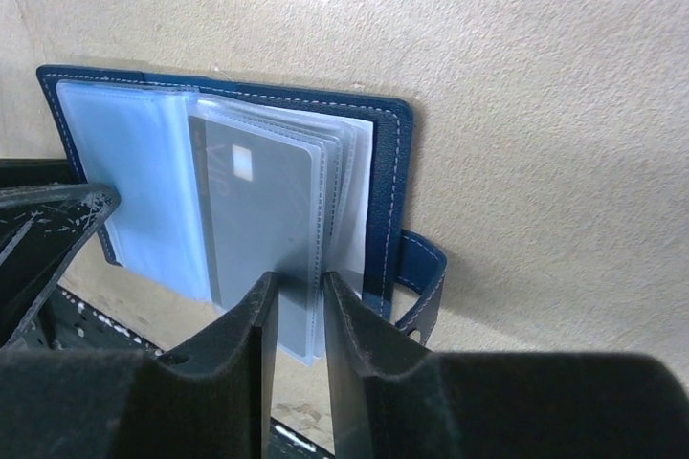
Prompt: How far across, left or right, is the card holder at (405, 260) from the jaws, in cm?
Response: 3.5 cm to the right.

